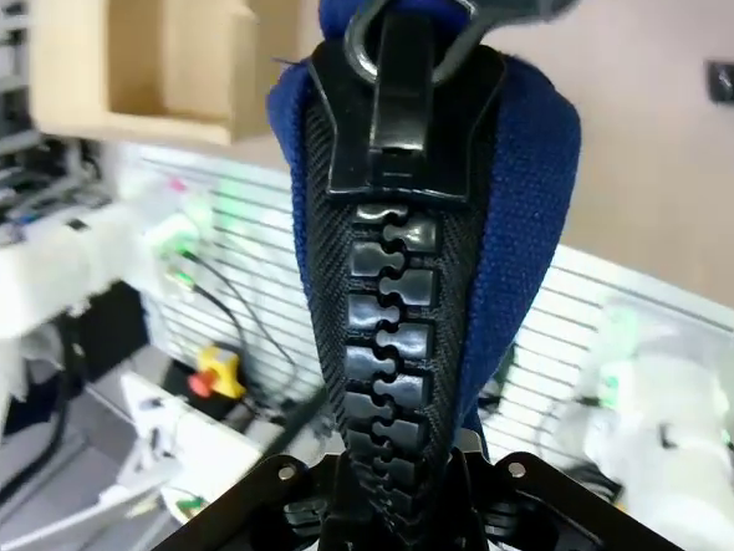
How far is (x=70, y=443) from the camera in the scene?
2.855m

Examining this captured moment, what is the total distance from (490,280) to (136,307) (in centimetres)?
221.5

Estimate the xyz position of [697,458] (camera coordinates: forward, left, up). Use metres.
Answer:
(0.301, -0.291, -0.159)

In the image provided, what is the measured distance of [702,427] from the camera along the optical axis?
32.9 centimetres

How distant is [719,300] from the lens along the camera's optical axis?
29.2 cm

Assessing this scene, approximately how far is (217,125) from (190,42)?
6.04 inches

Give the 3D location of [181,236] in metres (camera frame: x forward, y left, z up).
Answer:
(0.697, 0.303, 0.064)

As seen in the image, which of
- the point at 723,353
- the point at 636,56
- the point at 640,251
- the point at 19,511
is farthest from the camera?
the point at 19,511

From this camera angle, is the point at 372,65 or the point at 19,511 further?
the point at 19,511

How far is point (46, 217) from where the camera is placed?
6.177 ft

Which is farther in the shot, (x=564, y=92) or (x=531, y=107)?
(x=564, y=92)

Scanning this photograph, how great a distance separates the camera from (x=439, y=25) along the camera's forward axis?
0.220ft

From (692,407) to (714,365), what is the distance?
0.121m

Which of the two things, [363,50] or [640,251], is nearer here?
[363,50]

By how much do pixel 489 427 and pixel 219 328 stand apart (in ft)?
1.642

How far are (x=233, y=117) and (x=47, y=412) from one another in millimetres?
2817

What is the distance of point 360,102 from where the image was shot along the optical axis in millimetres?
67

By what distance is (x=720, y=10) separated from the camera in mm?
210

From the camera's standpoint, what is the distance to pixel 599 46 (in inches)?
10.58

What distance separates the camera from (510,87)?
69 millimetres

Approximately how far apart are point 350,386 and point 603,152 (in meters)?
0.309

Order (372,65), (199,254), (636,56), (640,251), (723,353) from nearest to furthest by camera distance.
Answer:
(372,65)
(636,56)
(640,251)
(723,353)
(199,254)

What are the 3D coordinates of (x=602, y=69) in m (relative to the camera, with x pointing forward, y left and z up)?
(0.274, -0.169, 0.151)
